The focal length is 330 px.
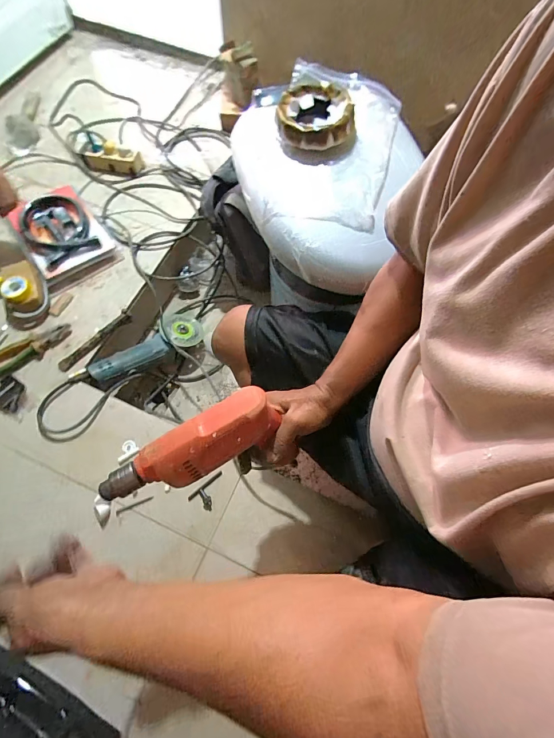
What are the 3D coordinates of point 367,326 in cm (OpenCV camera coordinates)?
(12.1, -5.7, 44.7)

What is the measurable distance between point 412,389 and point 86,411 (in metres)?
0.62

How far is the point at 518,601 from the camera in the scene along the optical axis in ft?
0.62

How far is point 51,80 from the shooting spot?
1.03 meters

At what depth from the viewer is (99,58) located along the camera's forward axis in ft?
3.70

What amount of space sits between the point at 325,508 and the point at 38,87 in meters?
1.45

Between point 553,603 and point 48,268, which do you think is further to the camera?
point 48,268

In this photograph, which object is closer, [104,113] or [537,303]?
[537,303]

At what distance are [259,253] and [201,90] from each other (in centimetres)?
69.4

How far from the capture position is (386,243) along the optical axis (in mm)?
498

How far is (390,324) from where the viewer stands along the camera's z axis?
43.7 centimetres

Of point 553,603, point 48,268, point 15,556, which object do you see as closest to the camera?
point 553,603

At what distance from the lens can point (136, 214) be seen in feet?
2.87

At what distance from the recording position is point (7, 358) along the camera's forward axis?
0.70 metres

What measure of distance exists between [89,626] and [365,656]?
221 millimetres

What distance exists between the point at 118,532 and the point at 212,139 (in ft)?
3.50

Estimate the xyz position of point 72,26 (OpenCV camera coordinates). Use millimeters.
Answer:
(-715, -1200, 1167)

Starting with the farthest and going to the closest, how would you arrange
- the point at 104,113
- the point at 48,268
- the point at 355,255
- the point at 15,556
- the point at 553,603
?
the point at 104,113 → the point at 48,268 → the point at 15,556 → the point at 355,255 → the point at 553,603

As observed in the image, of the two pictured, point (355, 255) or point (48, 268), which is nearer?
point (355, 255)

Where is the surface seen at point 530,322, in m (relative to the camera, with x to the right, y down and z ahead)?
(0.154, -0.028, 0.203)

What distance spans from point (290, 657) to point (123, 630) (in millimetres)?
142

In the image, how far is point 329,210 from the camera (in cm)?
51.5

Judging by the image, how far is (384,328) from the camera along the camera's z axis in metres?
0.44
